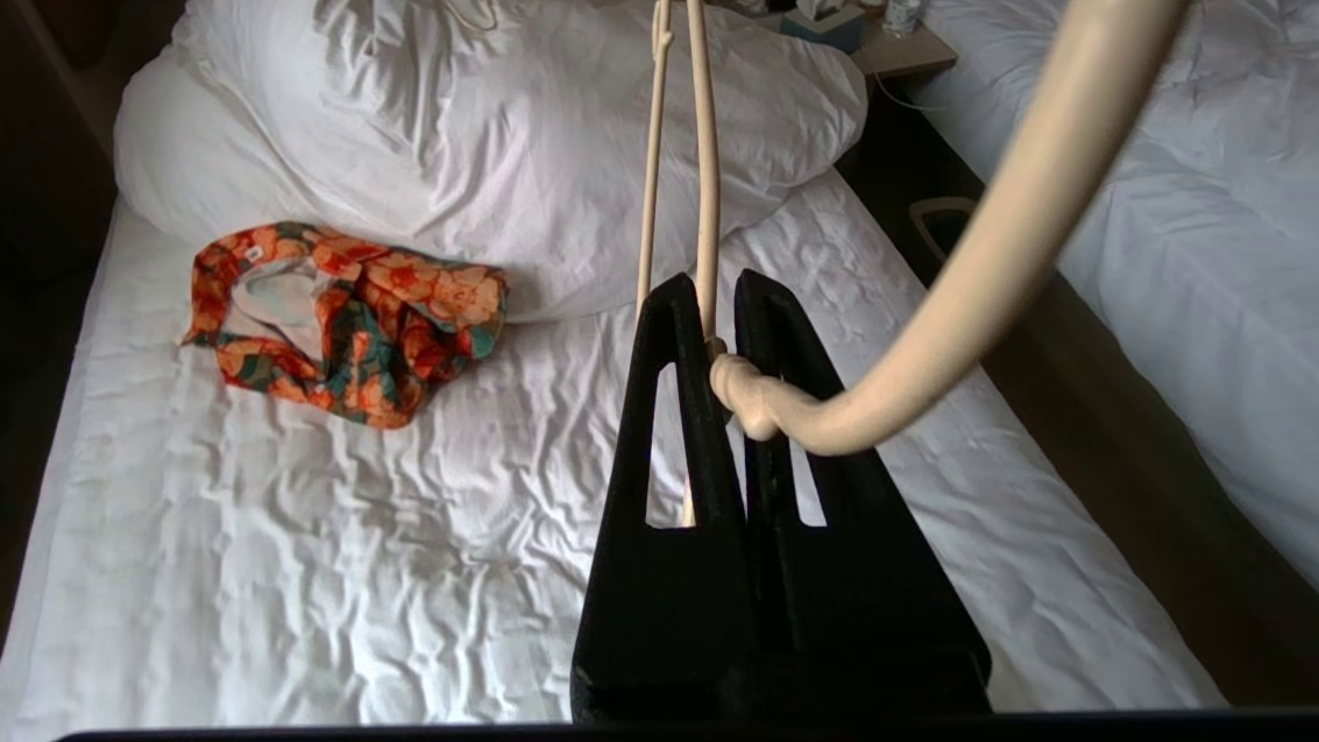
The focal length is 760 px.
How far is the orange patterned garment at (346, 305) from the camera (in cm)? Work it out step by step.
Actual size ≈ 22.1 cm
Edge pixels: (322, 408), (361, 241)
Size in the image = sqrt((361 - 322)^2 + (408 - 241)^2) = 171 px
Depth = focal length * actual size / size in the image = 760 * 22.1 / 171 = 98.2 cm
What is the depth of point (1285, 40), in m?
1.357
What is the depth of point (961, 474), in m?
0.888
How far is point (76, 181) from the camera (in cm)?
174.4
